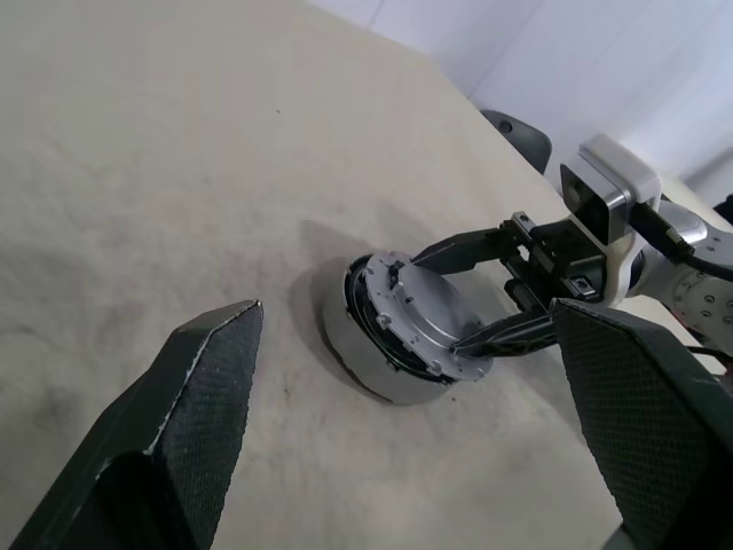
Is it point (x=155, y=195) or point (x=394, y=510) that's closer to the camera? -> point (x=394, y=510)
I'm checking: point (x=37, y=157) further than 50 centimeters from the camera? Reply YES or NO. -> NO.
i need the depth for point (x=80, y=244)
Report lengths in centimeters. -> Somewhere near 20.3 centimeters.
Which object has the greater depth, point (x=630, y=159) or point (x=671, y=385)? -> Point (x=630, y=159), I'd say.
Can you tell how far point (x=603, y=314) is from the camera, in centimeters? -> It's roughly 8.4 centimeters from the lens.
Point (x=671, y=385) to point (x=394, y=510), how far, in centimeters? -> That's roughly 16.2 centimeters.
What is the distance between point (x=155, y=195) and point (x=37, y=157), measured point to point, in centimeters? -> Roughly 5.8 centimeters.
